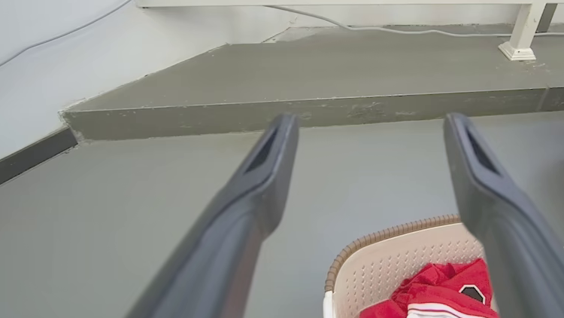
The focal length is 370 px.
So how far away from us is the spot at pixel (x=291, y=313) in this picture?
53.3cm
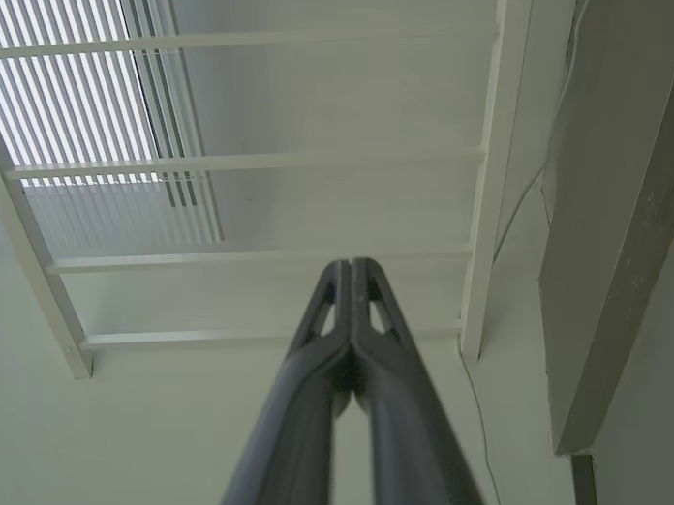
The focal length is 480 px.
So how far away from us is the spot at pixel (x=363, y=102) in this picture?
96.5cm
